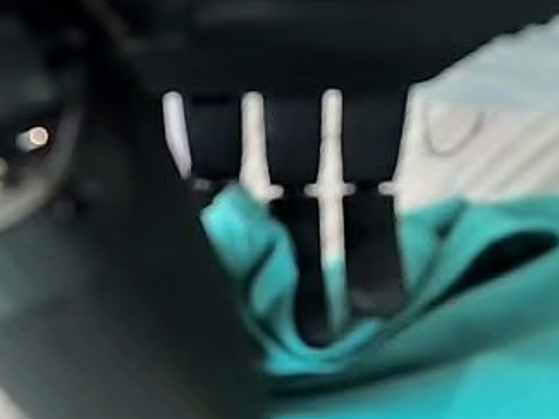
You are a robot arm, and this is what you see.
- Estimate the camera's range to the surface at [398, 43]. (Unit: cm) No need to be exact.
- It's 6 centimetres away.
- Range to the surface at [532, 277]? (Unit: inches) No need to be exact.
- Somewhere near 5 inches.
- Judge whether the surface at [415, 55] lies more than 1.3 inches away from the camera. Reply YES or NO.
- YES.
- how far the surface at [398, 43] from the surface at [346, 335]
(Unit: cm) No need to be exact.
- About 7 centimetres, straight-line.
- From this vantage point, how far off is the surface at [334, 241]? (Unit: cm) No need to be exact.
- Somewhere near 13 centimetres.
